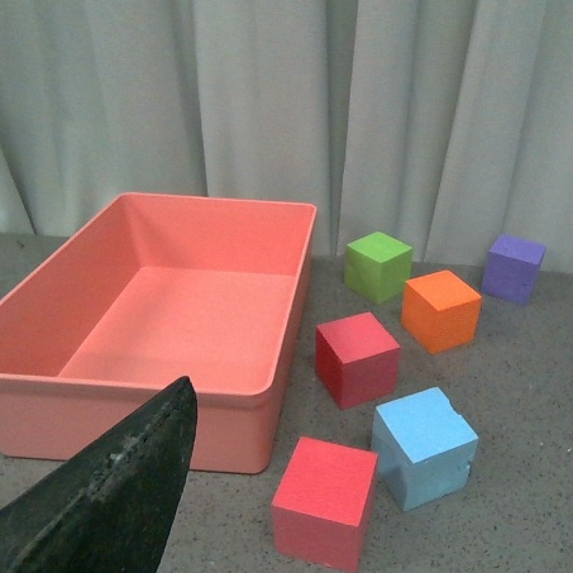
To point right at the block near (325, 492), the image-frame shift for the gripper is down.
The horizontal offset in the image from the tool tip to the block near (325, 492) is 0.031 meters to the left.
The sideways correction needed to align the end effector with the red foam cube near (356, 351) is 0.011 meters to the left.
Relative to the camera, the block near (325, 492) sits at a depth of 0.330 meters.
The camera is separated from the red foam cube near (356, 351) by 0.453 meters.
